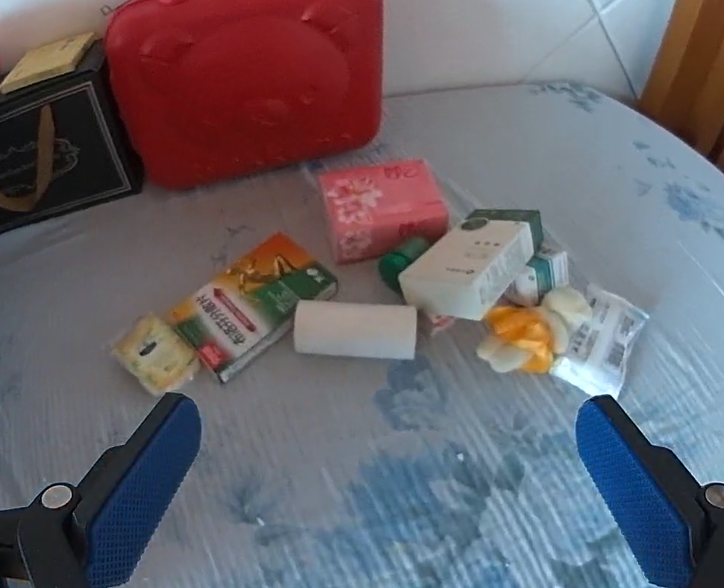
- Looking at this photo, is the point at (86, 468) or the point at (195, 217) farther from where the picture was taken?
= point at (195, 217)
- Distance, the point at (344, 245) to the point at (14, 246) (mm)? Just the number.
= 444
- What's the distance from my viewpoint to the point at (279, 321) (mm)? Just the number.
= 404
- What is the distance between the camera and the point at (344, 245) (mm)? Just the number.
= 440
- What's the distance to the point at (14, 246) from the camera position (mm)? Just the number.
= 476
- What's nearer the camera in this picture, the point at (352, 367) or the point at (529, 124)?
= point at (352, 367)
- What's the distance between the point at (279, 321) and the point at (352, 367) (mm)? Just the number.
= 76
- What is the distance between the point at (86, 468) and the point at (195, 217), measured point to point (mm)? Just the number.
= 302
